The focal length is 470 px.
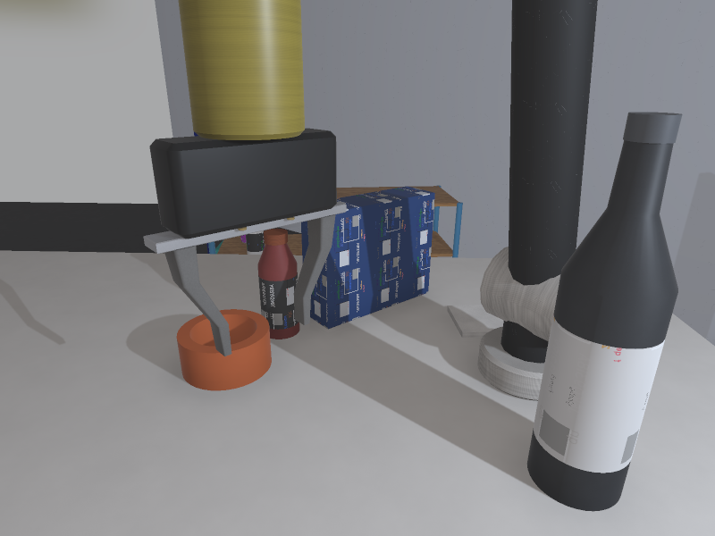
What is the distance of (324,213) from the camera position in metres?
0.318

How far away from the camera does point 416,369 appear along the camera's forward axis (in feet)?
1.850

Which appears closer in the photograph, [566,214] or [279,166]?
[279,166]

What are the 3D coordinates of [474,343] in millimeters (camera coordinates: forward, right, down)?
(620, 153, 99)

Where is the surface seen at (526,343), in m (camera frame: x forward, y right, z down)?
(0.511, 0.182, 0.081)

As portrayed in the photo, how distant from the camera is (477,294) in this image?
76.3 centimetres

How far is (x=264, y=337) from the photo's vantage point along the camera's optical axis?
54.2 centimetres

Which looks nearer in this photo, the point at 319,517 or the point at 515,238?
the point at 319,517

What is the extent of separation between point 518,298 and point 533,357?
0.238ft

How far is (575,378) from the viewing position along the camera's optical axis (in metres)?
0.349

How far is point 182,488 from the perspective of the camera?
0.398 metres

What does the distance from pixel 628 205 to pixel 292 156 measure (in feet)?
0.727

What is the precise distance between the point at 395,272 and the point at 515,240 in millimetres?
249

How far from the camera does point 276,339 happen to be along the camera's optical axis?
2.052 feet

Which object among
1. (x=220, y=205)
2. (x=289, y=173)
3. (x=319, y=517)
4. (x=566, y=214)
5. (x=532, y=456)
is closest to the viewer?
(x=220, y=205)

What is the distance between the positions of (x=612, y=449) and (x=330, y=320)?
0.377 m

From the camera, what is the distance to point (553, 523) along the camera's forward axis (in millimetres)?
369

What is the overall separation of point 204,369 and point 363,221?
10.71 inches

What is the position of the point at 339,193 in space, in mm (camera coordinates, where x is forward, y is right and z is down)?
(1647, -64, -259)

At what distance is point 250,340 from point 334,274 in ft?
0.501

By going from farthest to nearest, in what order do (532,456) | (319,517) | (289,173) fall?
(532,456), (319,517), (289,173)

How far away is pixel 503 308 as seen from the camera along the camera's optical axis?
514 millimetres
